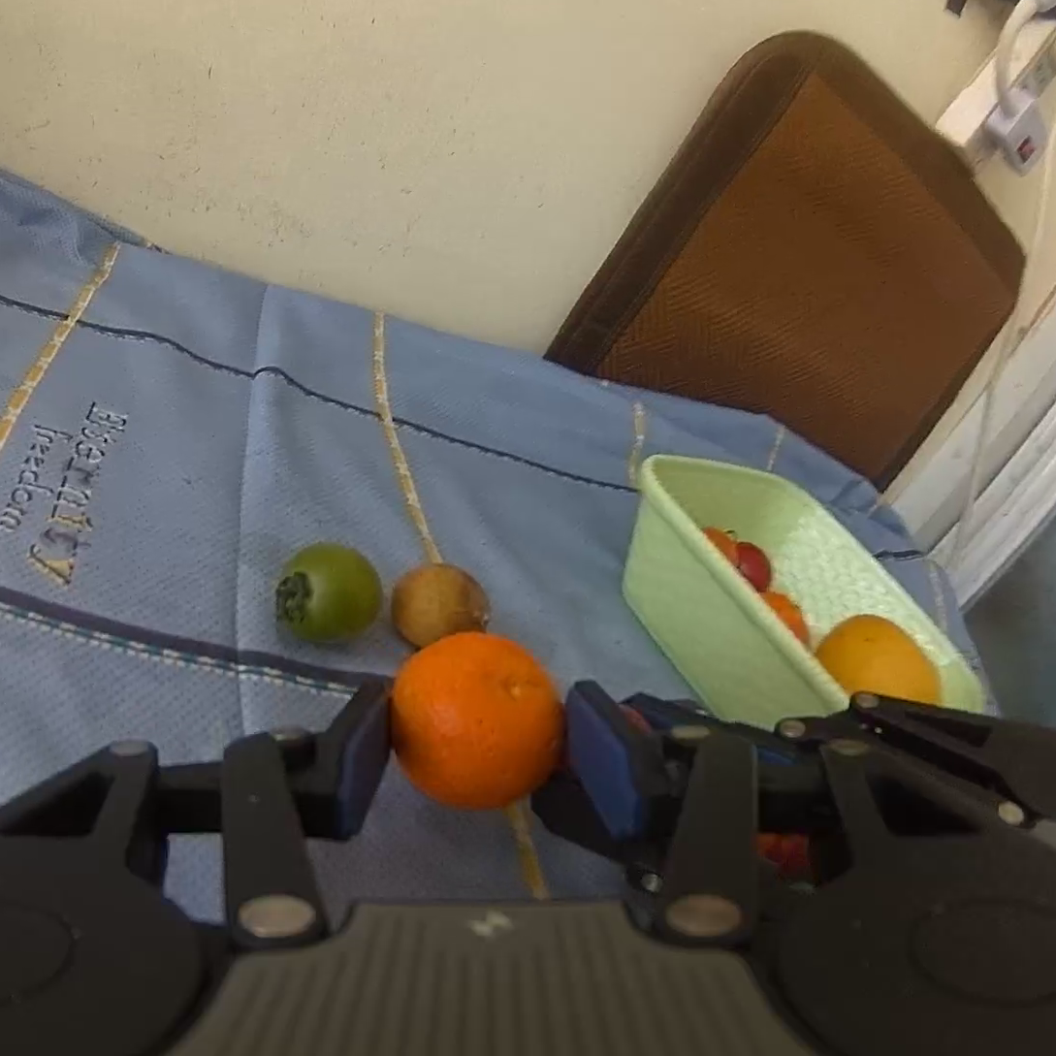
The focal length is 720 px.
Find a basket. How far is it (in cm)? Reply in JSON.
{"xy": [676, 584], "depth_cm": 27.2}
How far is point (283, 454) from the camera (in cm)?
26.1
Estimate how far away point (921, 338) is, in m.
0.489
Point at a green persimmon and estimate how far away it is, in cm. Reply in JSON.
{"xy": [332, 593], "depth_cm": 18.7}
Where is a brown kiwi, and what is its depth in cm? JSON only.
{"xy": [440, 608], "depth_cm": 20.6}
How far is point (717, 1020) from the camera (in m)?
0.046
